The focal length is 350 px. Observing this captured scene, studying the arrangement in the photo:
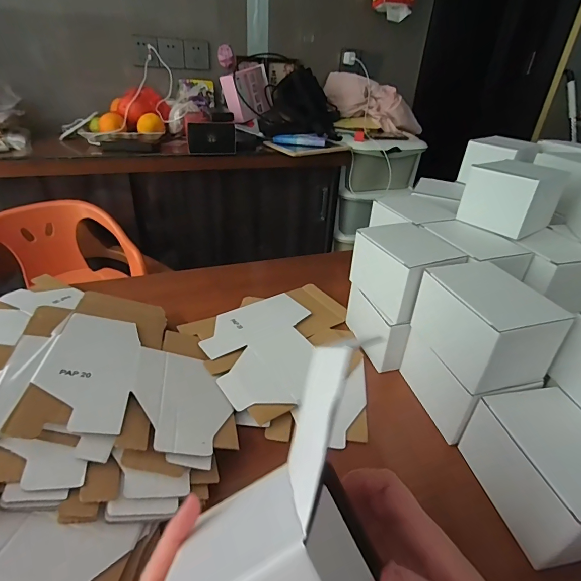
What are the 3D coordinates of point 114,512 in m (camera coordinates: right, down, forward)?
(-0.139, 0.174, 0.290)

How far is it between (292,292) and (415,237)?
22.6 cm

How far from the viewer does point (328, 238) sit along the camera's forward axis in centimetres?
139.7

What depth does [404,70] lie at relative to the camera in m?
1.43

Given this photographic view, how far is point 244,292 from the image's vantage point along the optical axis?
64.5cm

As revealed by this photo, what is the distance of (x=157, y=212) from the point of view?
3.740 ft

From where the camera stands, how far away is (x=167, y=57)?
1.15m

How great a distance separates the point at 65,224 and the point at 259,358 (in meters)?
0.78

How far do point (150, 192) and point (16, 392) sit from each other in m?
0.89

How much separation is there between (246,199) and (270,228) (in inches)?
5.90

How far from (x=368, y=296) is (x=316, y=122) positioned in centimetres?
90.7

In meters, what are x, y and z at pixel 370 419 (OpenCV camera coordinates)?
(0.107, 0.171, 0.486)

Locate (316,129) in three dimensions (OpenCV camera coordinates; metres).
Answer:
(0.091, -0.555, 1.184)

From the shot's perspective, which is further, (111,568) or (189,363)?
(189,363)

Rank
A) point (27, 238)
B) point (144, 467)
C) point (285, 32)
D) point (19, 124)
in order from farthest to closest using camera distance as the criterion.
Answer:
1. point (285, 32)
2. point (19, 124)
3. point (27, 238)
4. point (144, 467)

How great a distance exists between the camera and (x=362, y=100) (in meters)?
1.29

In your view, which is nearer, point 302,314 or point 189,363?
point 189,363

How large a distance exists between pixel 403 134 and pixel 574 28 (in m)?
1.23

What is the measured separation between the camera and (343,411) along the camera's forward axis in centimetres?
42.6

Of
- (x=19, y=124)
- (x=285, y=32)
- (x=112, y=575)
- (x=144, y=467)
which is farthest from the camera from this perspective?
(x=285, y=32)

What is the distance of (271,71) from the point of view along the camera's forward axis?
4.240 feet

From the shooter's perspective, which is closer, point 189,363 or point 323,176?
point 189,363

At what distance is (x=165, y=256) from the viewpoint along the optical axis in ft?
3.98
